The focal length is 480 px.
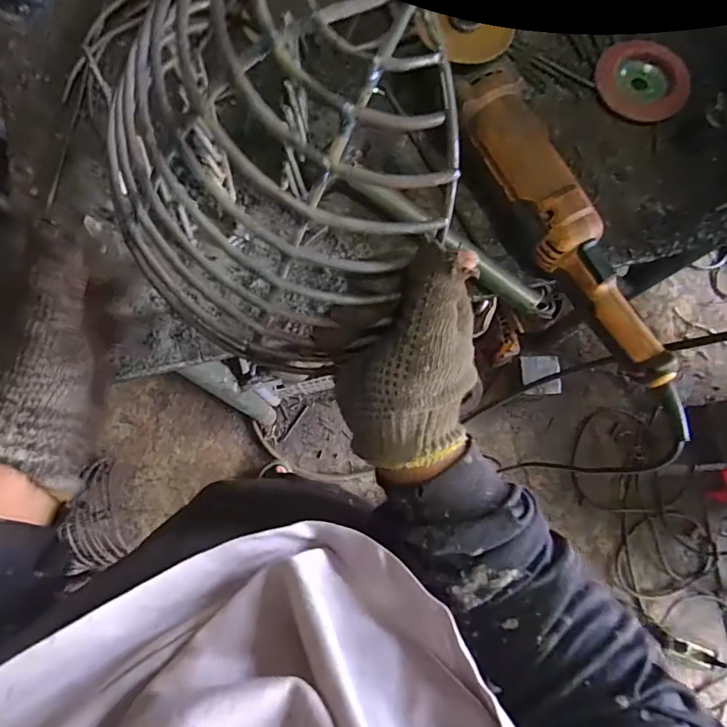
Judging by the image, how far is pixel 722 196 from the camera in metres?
0.438

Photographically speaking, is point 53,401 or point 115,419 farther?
point 115,419

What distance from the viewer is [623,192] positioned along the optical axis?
18.95 inches

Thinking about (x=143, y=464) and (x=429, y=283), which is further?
(x=143, y=464)

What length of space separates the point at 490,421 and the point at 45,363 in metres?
1.189

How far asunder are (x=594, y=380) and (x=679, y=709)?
1.184 metres

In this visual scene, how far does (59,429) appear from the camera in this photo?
256 mm

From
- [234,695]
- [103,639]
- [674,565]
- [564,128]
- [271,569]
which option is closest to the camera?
[234,695]

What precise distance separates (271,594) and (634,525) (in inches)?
51.44

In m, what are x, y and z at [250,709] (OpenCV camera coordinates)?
(-0.039, 0.120, 0.166)

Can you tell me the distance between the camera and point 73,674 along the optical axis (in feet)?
0.638

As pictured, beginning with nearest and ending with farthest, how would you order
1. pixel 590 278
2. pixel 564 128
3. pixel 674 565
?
pixel 590 278
pixel 564 128
pixel 674 565

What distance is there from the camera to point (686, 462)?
4.106ft

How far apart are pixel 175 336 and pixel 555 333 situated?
3.544 feet

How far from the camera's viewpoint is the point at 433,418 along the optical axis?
0.867 ft

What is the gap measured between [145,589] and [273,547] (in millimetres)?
68

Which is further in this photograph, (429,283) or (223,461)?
(223,461)

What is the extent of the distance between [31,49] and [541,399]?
3.839 feet

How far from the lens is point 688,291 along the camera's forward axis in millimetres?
1375

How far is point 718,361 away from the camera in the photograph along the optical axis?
4.325 feet

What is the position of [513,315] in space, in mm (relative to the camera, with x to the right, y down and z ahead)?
(385, -123, 1229)

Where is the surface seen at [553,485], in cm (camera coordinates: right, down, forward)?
(50.1, 32.3, 126.9)

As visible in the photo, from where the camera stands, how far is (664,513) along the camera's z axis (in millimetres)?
1257
